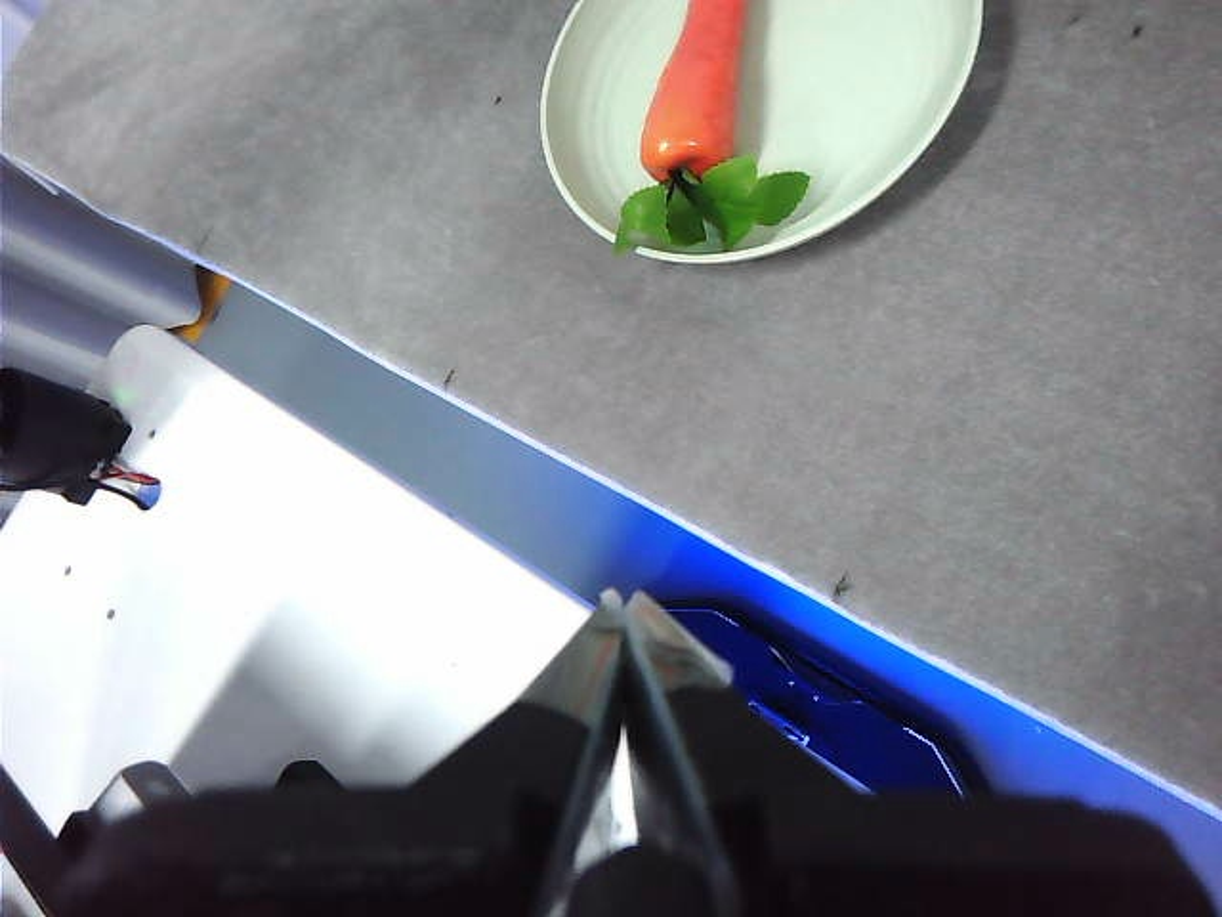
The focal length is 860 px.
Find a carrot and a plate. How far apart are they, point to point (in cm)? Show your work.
Carrot: at (690, 123), depth ≈ 36.0 cm
Plate: at (850, 85), depth ≈ 37.9 cm
Gap across the image ≈ 7.5 cm
Depth gap = 37.9 - 36.0 = 1.9 cm
Straight-line distance = √(gap across the image² + depth gap²) = √(7.5² + 1.9²) = 7.7 cm
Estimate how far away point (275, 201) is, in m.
0.51
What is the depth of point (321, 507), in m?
0.43
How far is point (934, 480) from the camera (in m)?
0.32
